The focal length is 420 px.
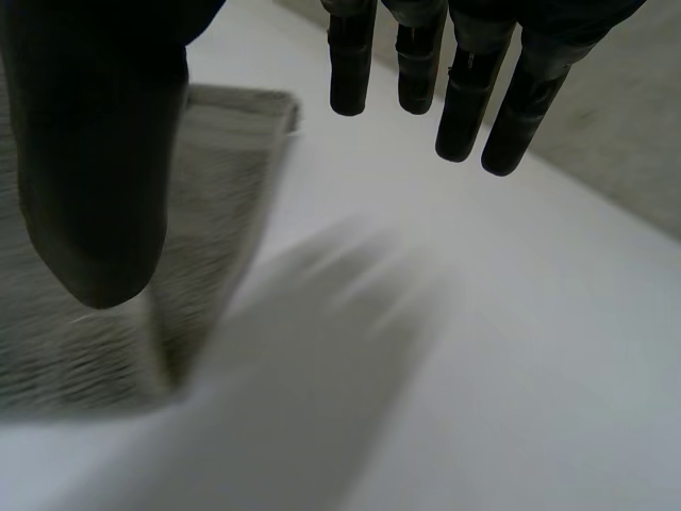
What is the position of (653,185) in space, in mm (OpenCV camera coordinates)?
(428, -89, 560)

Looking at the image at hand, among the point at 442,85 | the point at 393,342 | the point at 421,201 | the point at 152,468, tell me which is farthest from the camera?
the point at 442,85

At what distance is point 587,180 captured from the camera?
0.60m

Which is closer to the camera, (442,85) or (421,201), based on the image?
(421,201)

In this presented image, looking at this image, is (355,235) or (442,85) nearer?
(355,235)

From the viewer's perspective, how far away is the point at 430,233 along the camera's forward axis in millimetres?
429

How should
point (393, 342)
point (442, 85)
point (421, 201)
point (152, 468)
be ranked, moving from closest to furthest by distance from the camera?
point (152, 468) < point (393, 342) < point (421, 201) < point (442, 85)

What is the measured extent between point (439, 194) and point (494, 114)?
0.812ft

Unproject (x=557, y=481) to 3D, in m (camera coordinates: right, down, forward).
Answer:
(0.147, 0.153, 0.277)

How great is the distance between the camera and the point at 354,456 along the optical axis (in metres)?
0.26

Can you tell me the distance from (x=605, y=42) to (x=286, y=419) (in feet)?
1.96

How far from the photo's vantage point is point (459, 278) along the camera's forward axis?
0.40 m

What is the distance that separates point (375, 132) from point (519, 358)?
308mm

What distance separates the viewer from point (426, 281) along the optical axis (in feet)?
1.26

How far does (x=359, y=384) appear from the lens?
298 millimetres

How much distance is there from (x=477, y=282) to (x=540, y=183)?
245 millimetres

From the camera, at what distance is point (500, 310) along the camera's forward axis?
38.6 cm

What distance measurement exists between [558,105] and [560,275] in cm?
28.4

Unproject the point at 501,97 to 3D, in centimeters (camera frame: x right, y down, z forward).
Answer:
(24.8, -23.2, 62.7)

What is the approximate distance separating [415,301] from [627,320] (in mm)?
225

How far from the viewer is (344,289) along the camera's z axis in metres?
0.35

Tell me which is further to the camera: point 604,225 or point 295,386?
point 604,225

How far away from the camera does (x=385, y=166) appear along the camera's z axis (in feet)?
1.57
